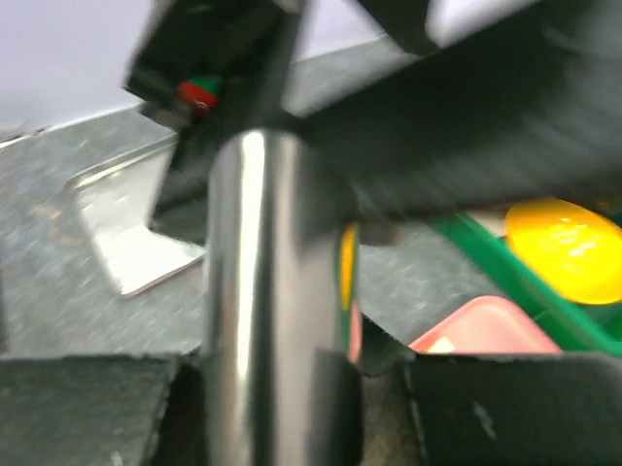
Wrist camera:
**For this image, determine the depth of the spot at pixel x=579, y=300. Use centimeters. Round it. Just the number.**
35

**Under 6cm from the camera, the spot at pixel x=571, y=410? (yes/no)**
Yes.

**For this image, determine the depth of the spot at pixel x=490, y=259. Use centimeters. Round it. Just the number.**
39

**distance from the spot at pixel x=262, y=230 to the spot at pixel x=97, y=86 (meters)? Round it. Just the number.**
0.64

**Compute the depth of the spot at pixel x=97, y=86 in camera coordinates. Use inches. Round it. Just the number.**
22

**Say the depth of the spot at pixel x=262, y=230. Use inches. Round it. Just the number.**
2

